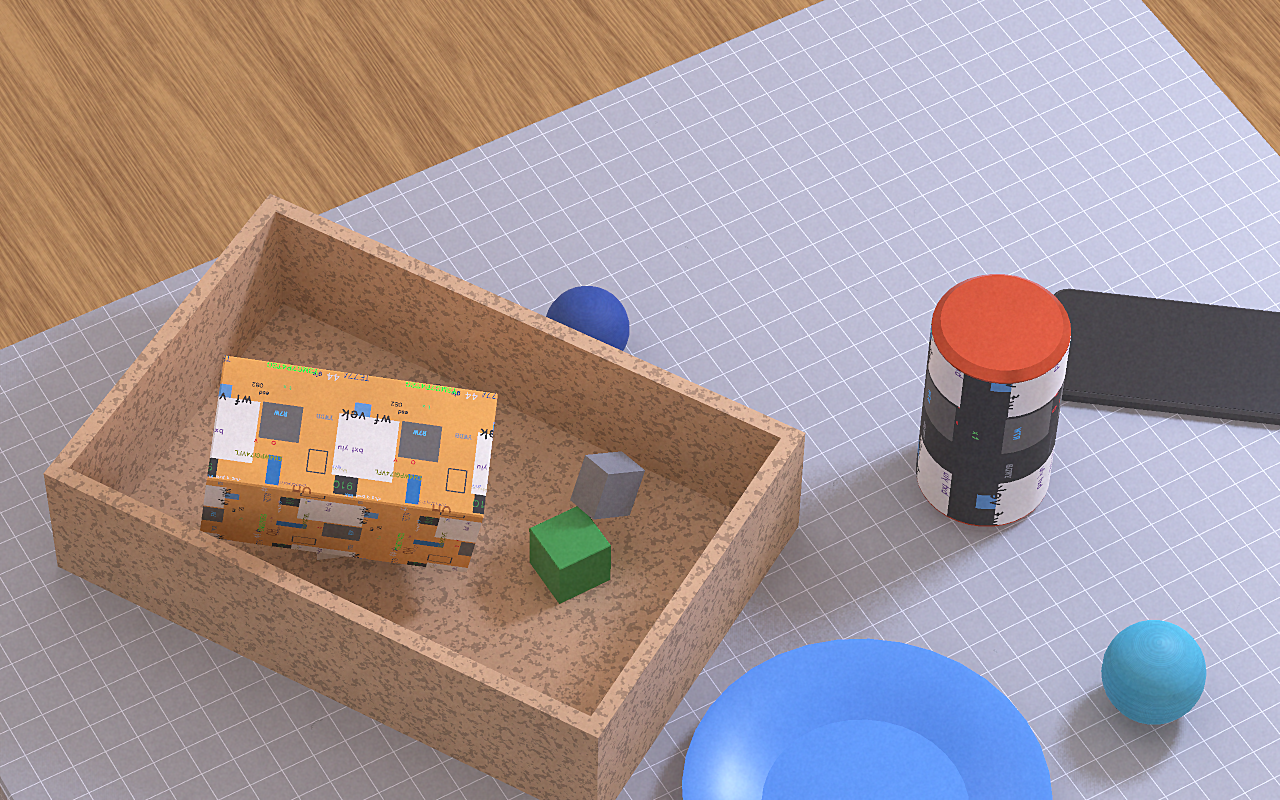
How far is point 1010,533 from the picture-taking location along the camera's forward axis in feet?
7.031

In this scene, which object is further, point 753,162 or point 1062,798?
point 753,162

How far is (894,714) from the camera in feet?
6.790

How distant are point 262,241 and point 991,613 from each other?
403 mm

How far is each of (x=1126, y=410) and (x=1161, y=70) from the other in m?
0.232

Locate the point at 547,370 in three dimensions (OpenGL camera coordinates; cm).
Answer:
(-4.5, 1.4, -214.2)

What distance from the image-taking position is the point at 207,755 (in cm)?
205.6

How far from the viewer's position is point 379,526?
2.048 metres

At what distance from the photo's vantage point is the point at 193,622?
209.3cm

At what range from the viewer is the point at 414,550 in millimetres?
2074

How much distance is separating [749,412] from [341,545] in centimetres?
20.4

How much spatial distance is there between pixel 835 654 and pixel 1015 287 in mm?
194

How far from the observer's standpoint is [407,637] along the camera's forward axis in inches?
79.07

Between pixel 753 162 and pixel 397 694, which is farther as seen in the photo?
pixel 753 162

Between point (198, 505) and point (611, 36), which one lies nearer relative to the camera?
point (198, 505)

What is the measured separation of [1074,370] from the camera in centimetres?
219.6

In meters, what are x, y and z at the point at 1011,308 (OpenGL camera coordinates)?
(0.176, 0.043, -2.073)
